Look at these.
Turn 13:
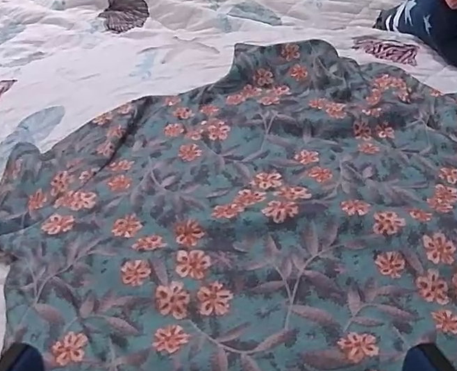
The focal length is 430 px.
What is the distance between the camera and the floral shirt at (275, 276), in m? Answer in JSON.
{"estimate_m": 0.222}

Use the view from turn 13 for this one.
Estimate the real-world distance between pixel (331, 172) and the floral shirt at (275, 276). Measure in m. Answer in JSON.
{"estimate_m": 0.102}

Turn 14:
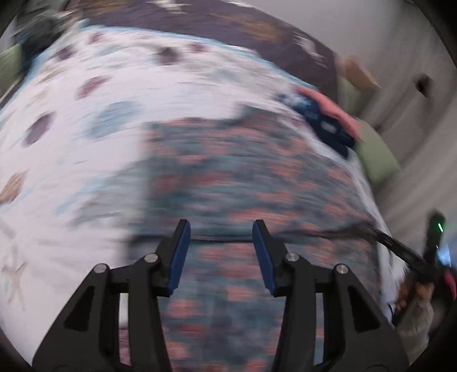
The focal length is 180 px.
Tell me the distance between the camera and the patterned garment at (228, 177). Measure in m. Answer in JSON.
{"estimate_m": 0.222}

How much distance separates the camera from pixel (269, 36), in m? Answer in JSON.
{"estimate_m": 0.778}

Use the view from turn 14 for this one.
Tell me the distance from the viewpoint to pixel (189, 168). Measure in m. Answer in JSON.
{"estimate_m": 0.206}

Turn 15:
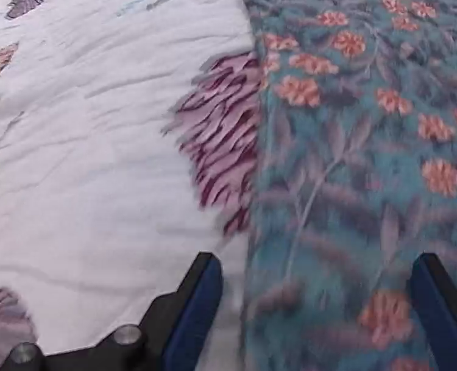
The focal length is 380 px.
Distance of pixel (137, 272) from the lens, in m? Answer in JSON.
{"estimate_m": 0.134}

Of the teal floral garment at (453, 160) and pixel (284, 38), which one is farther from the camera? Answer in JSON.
{"estimate": "pixel (284, 38)"}

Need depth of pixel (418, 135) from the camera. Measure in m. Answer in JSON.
{"estimate_m": 0.143}

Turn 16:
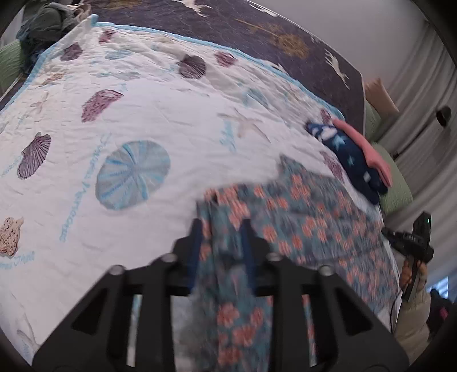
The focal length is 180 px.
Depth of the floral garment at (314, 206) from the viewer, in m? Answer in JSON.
{"estimate_m": 0.257}

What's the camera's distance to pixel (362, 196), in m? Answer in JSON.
{"estimate_m": 0.381}

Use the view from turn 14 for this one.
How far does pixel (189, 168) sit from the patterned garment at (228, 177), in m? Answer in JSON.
{"estimate_m": 0.050}

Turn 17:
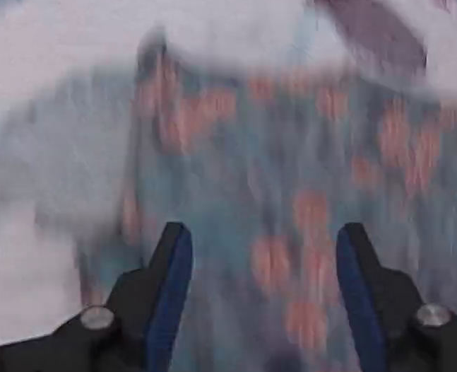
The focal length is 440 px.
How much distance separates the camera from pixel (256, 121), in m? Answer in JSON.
{"estimate_m": 0.217}

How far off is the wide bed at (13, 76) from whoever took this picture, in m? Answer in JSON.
{"estimate_m": 0.207}

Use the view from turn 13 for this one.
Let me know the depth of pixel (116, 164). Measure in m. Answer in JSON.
{"estimate_m": 0.320}

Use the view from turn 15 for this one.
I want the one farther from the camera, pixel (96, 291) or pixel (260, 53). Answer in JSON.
{"estimate": "pixel (260, 53)"}

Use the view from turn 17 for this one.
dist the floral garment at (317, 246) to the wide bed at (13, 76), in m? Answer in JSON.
{"estimate_m": 0.177}

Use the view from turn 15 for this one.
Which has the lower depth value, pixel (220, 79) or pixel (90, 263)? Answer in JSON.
{"estimate": "pixel (90, 263)"}

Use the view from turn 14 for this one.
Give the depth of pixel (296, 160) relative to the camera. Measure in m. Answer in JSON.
{"estimate_m": 0.310}

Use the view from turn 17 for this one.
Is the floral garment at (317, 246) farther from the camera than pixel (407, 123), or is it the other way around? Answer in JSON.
{"estimate": "pixel (407, 123)"}

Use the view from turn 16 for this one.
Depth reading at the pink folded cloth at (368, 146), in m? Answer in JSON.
{"estimate_m": 0.358}

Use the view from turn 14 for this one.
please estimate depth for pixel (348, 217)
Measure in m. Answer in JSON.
{"estimate_m": 0.265}

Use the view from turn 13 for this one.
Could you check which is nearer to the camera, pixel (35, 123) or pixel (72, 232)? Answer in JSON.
{"estimate": "pixel (72, 232)"}

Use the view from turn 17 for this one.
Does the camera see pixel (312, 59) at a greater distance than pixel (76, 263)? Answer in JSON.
{"estimate": true}

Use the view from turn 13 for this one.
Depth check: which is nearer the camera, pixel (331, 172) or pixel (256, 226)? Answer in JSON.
{"estimate": "pixel (256, 226)"}

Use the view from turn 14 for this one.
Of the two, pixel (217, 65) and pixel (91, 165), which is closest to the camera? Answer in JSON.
{"estimate": "pixel (91, 165)"}

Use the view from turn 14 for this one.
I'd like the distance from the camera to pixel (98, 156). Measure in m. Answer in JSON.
{"estimate_m": 0.204}

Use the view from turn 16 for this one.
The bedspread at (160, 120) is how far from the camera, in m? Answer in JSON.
{"estimate_m": 0.276}

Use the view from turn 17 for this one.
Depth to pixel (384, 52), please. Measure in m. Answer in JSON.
{"estimate_m": 0.305}

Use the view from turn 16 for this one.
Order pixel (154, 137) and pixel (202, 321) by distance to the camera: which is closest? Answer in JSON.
{"estimate": "pixel (202, 321)"}

